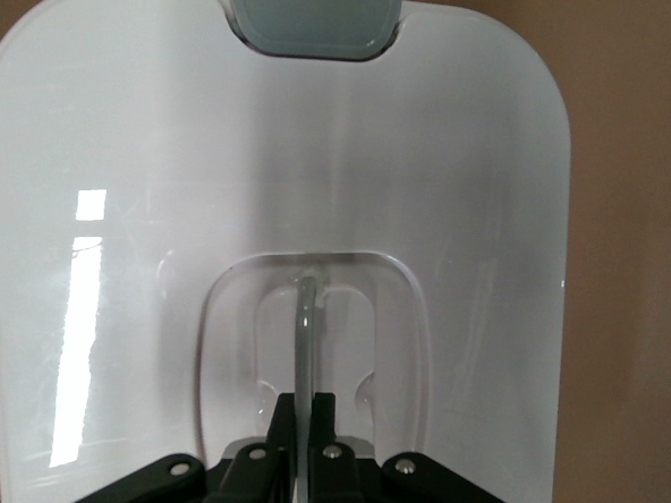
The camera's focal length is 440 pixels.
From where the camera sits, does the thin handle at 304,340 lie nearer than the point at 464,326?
Yes
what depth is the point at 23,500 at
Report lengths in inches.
~7.2 inches
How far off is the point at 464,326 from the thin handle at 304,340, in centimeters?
~8.6 centimeters
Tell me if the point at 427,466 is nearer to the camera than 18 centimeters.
Yes
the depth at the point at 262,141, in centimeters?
~19.0 centimeters
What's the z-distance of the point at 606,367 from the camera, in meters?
~0.388 meters
